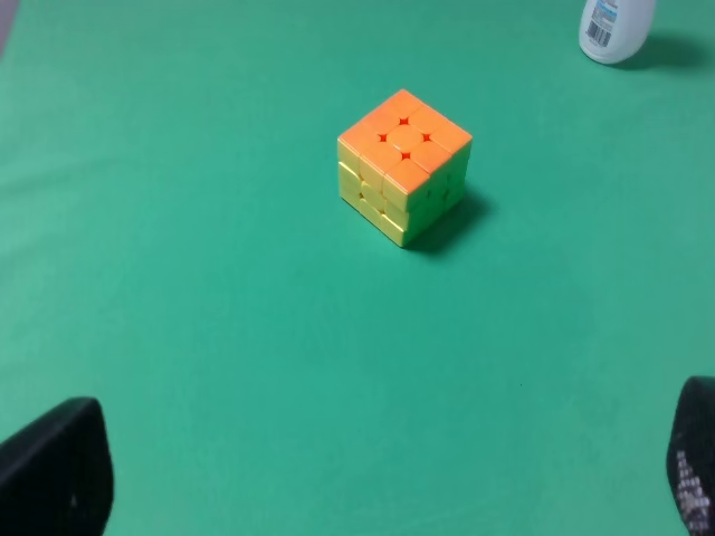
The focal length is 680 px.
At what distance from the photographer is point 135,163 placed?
0.455 m

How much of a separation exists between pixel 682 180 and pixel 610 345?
0.445ft

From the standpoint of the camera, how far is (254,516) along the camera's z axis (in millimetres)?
336

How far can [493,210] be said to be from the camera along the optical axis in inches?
17.01

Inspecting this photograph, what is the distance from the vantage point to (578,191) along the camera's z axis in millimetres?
440

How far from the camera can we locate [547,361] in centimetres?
37.7

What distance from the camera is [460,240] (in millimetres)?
420

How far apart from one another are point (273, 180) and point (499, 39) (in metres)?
0.211

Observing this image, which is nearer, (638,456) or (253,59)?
(638,456)

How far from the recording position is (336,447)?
35.3 cm

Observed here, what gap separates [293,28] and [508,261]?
25.4 centimetres

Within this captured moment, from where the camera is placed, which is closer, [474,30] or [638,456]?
[638,456]

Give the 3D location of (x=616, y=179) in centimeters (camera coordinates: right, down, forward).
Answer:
(16.9, -5.5, 44.4)

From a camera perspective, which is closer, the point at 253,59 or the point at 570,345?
the point at 570,345

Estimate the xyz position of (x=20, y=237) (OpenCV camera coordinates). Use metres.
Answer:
(-0.208, -0.017, 0.424)

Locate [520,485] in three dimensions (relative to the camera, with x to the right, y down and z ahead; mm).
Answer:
(82, 110, 342)

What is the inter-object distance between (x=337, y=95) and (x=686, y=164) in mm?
239

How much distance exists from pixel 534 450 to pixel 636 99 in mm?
269

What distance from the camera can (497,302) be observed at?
1.304 feet

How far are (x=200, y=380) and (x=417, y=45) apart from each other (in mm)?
298

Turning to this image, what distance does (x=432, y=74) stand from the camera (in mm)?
497
